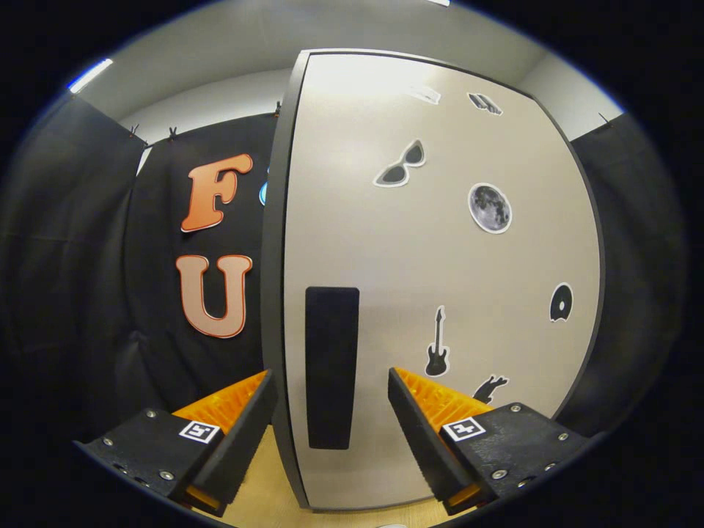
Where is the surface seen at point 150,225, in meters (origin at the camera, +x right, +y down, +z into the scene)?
(-0.770, -0.184, 0.677)

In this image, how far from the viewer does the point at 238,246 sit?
68.8cm

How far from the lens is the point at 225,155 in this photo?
0.720 m

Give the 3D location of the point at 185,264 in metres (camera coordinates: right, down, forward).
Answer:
(-0.568, -0.005, 0.685)

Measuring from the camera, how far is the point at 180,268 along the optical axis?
683 mm

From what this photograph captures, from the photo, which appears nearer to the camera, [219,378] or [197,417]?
[197,417]

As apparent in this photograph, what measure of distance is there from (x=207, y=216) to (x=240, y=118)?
1.712 feet

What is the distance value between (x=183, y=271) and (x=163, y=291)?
5.21 inches

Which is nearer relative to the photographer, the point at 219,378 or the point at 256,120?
the point at 219,378

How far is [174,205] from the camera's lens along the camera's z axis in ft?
2.286

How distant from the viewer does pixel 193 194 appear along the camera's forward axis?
0.703 meters

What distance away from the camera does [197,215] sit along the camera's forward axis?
698mm

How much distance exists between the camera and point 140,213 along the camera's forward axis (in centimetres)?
66.7

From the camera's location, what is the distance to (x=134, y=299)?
620 millimetres

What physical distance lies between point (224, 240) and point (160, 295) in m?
0.362

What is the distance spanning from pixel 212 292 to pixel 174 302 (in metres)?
0.179
